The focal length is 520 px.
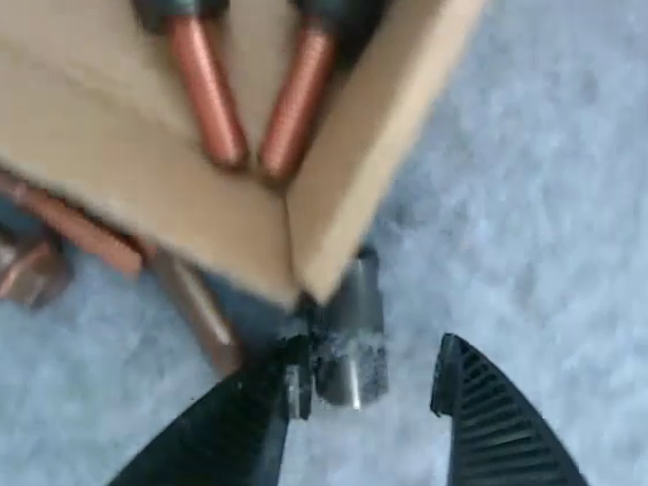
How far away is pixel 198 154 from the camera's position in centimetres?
11.0

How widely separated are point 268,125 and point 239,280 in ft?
0.140

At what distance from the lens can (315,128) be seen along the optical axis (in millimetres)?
110

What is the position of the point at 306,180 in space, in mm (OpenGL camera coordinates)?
(-3, 12, -98)

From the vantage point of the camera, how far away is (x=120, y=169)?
86mm

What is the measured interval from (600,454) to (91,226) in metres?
0.141

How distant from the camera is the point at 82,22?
0.113 meters

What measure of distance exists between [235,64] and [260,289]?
0.193ft

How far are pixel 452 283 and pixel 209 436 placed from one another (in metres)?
0.066

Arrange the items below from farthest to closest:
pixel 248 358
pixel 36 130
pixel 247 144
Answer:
pixel 248 358 → pixel 247 144 → pixel 36 130

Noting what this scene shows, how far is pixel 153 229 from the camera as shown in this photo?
0.243 feet

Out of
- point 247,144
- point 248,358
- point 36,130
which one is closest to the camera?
point 36,130

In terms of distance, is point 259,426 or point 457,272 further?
point 457,272

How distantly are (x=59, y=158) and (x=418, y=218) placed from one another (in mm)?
75

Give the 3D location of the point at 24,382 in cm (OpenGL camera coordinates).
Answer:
(-7.7, -3.6, -13.8)

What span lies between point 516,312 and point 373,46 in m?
0.073

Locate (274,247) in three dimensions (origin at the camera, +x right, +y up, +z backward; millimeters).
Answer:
(-8, -1, -87)

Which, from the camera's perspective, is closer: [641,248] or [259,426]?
[259,426]

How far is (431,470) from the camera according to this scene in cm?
14.0

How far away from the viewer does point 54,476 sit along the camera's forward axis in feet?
0.477

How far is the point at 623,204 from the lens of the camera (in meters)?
0.118

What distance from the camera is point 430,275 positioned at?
12.5 centimetres

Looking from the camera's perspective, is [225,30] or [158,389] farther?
[158,389]
